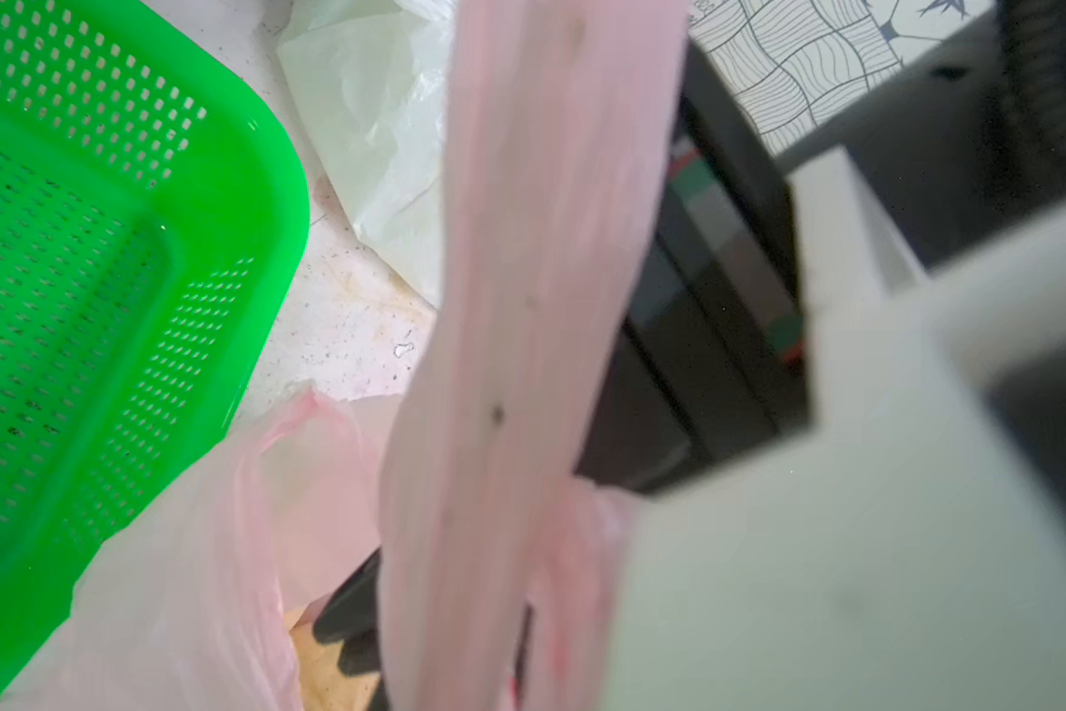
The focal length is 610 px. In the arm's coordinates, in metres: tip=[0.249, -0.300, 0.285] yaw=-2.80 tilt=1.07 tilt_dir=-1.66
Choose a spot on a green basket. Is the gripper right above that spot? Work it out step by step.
Green basket: pixel (264, 154)
Spot straight below the gripper: (128, 637)
Error right in the picture ≈ 0.000 m
Error up in the picture ≈ 0.203 m
Picture right, in the arm's axes = (cos(yaw), sin(yaw)) = (cos(-2.80), sin(-2.80)) = (-0.942, -0.335)
Picture up, in the arm's axes = (-sin(yaw), cos(yaw)) = (0.335, -0.942)
Move = error right × picture right + error up × picture up = 0.000 × (-0.942, -0.335) + 0.203 × (0.335, -0.942) = (0.068, -0.191) m
Target = tip + move = (0.249, -0.300) + (0.068, -0.191) = (0.317, -0.491) m
Distance to move = √(0.068² + (-0.191)²) = 0.203 m
Lined up (within 0.02 m)? 0.203 ≥ 0.02, so no
